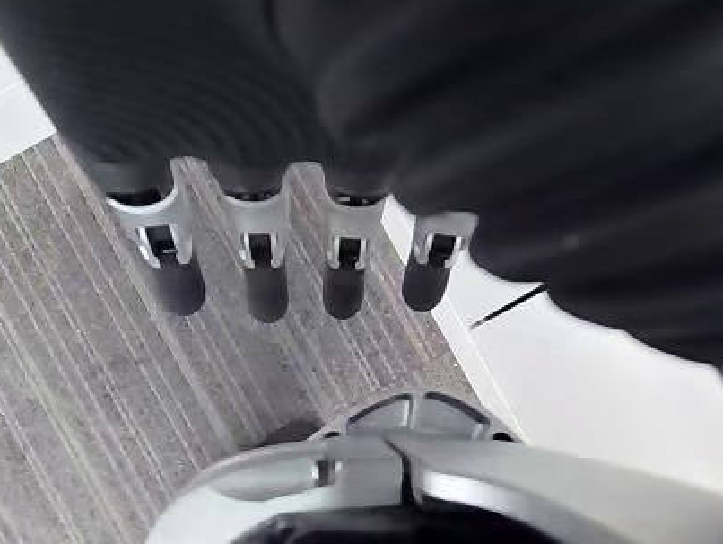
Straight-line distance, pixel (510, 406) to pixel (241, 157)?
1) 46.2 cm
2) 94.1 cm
1
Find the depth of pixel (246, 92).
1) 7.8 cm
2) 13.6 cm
1
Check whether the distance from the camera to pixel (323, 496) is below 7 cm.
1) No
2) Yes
1
